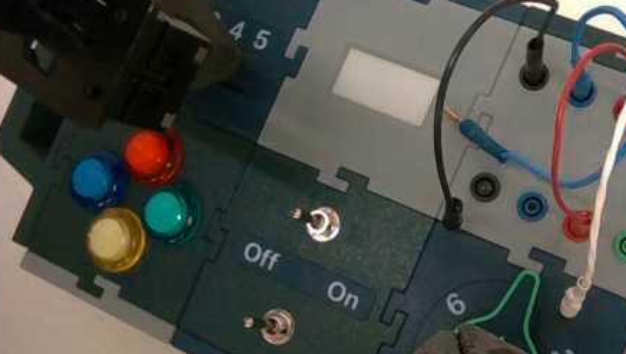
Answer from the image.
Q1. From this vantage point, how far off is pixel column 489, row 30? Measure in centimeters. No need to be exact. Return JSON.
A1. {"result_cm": 28}

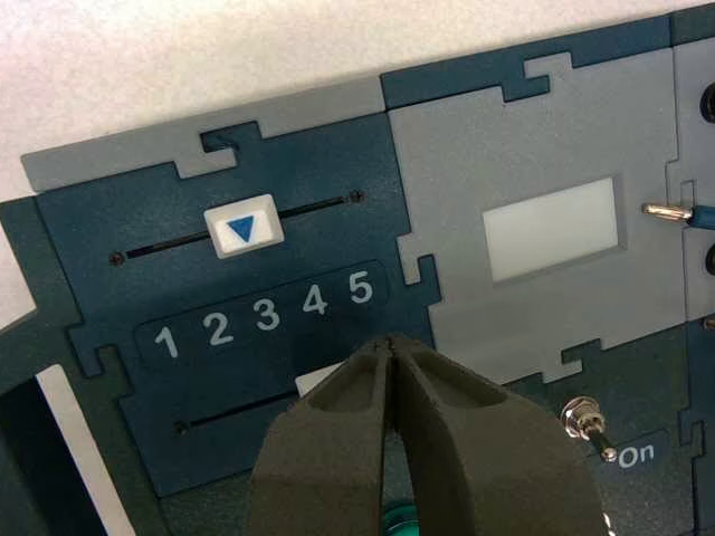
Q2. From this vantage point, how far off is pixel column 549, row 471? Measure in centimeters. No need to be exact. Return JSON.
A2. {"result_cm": 7}

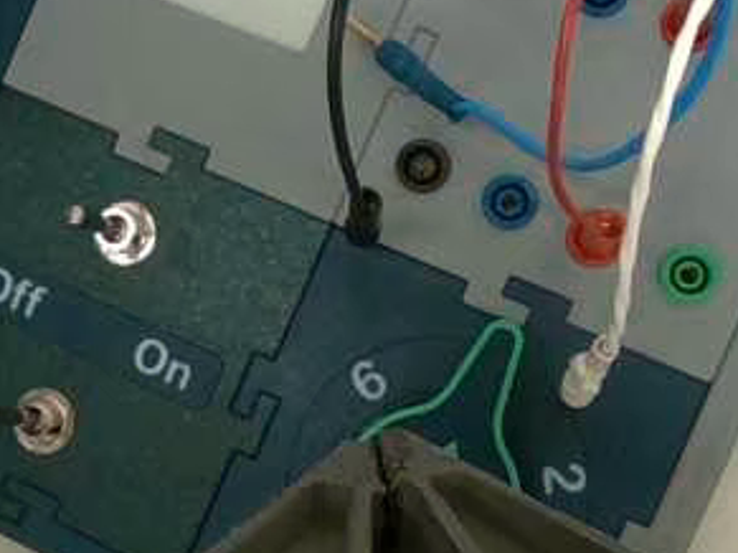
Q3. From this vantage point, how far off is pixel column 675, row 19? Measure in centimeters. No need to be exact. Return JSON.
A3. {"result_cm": 26}

